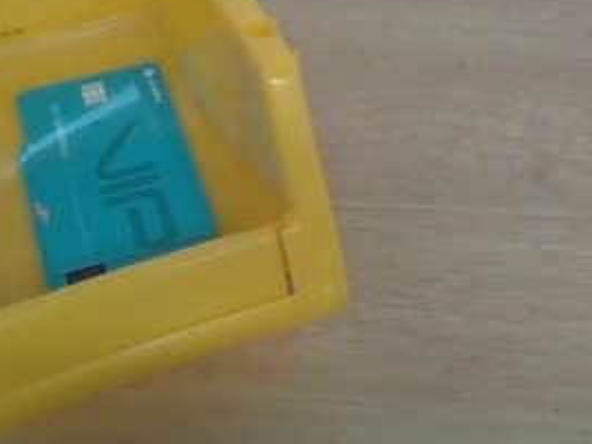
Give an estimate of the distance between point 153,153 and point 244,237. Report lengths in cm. Approx. 8.5 cm.
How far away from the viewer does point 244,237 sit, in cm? Approx. 22.5 cm.
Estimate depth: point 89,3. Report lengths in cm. Approx. 33.0 cm.
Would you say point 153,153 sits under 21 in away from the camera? Yep.
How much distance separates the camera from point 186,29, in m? Approx. 0.281 m.
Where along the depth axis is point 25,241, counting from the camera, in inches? Approx. 10.9 in.
